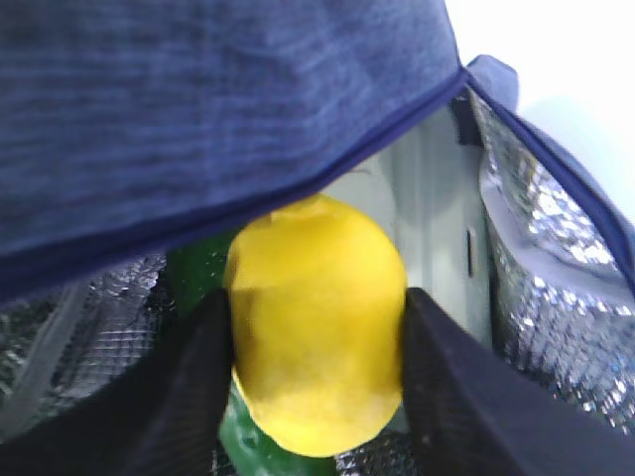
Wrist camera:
From the camera, how far is the point at 176,389? Roughly is fine. Reply in plain English.
Answer: Its depth is about 8 centimeters.
From the camera, how far is the lemon at pixel 316,322? Roughly is fine. Reply in plain English.
Answer: Its depth is about 10 centimeters.
From the camera, how far is the point at 137,384? Roughly is fine. Reply in plain English.
Answer: Its depth is about 8 centimeters.
From the camera, how far is the point at 521,404? Roughly is fine. Reply in plain English.
Answer: Its depth is about 7 centimeters.
From the camera, how far is the point at 419,424? Roughly is fine. Reply in plain English.
Answer: Its depth is about 11 centimeters.
From the camera, how far is the point at 545,46? Roughly is fine. Reply in plain English.
Answer: Its depth is about 28 centimeters.
Give me the depth of the point at 302,351. Roughly is fine. Reply in plain English.
Answer: Close to 10 centimeters.
How far into the scene is the point at 301,361, counting from the camera? Roughly is fine. Reply in plain English.
Answer: I'd say 10 centimeters.
